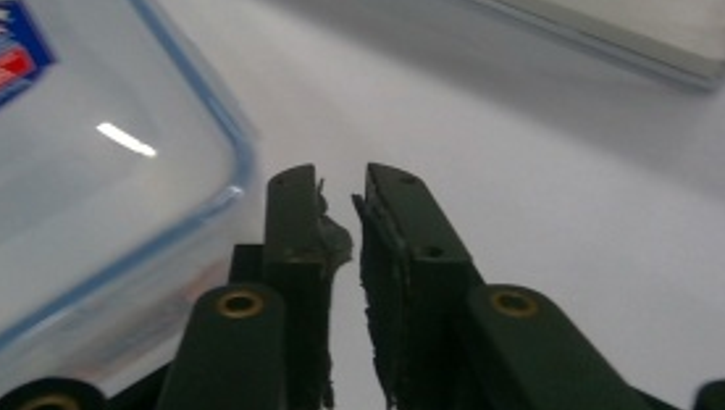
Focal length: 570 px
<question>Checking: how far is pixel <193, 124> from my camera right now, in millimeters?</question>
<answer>158</answer>
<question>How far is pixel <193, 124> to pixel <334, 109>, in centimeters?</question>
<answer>9.7</answer>
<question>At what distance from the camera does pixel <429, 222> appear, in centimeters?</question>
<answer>9.0</answer>
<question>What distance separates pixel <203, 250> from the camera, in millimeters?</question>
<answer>149</answer>
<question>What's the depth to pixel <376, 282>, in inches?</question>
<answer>3.6</answer>
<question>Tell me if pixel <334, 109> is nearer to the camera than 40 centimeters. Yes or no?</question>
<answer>yes</answer>
